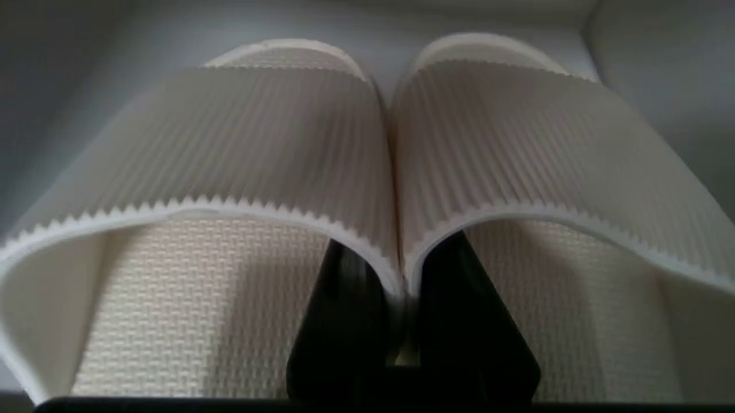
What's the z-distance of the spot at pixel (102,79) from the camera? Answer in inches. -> About 7.7 inches from the camera.
